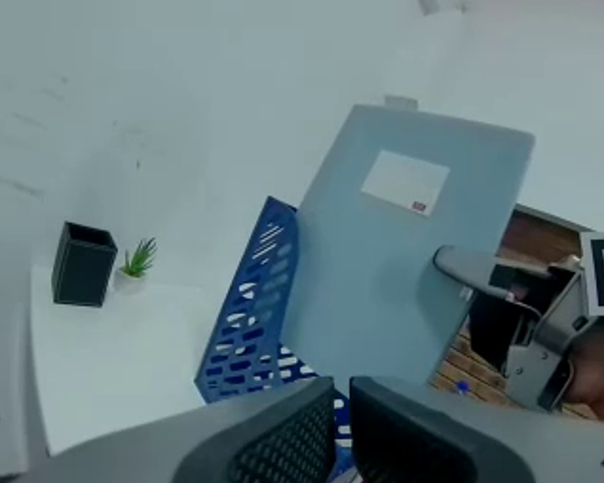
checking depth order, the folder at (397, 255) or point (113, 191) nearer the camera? the folder at (397, 255)
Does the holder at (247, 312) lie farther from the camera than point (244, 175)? no
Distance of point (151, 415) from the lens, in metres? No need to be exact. 0.32 metres
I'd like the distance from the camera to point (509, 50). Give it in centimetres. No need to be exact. 90 centimetres
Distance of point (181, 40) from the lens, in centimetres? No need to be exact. 51 centimetres
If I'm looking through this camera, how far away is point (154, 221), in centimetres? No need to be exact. 61 centimetres
